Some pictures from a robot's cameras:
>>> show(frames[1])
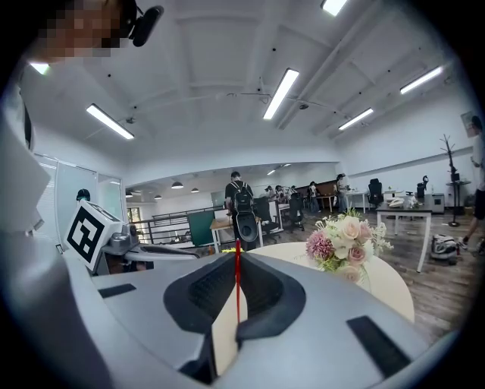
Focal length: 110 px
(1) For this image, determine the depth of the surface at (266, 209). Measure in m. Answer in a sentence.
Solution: The camera sees the surface at (266, 209) at a depth of 2.9 metres.
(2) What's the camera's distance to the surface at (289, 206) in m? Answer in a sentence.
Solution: The surface at (289, 206) lies at roughly 3.0 metres from the camera.
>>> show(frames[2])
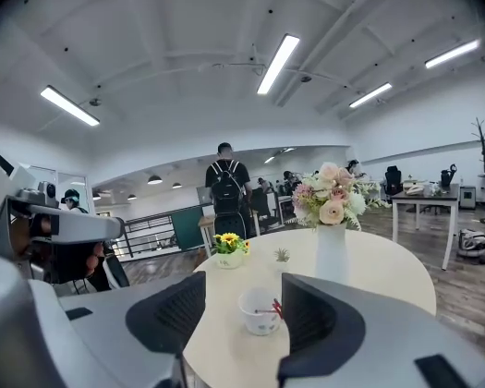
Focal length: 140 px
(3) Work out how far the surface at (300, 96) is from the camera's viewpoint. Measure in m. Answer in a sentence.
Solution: Along the camera's viewing axis, the surface at (300, 96) is 3.2 metres out.
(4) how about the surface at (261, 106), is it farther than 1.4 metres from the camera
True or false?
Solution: True.
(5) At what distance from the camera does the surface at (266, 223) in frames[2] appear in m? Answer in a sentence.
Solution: The z-distance from the camera to the surface at (266, 223) in frames[2] is 2.9 metres.
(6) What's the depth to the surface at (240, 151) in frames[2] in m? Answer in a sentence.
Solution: The camera is separated from the surface at (240, 151) in frames[2] by 3.2 metres.
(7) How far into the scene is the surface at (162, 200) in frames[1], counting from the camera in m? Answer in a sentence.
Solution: Relative to the camera, the surface at (162, 200) in frames[1] sits at a depth of 4.0 metres.
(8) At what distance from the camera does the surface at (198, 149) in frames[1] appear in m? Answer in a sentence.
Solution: The surface at (198, 149) in frames[1] appears at a camera distance of 2.9 metres.
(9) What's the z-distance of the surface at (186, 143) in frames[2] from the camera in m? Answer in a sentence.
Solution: The camera is separated from the surface at (186, 143) in frames[2] by 2.9 metres.
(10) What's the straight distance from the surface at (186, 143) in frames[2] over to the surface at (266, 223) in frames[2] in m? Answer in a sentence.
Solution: The straight-line distance between the surface at (186, 143) in frames[2] and the surface at (266, 223) in frames[2] is 2.5 metres.
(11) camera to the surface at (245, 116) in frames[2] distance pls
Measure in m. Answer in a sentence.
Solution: Measured from the camera, the surface at (245, 116) in frames[2] is 3.2 metres away.
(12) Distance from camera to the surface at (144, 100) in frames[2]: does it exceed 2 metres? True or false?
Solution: True.
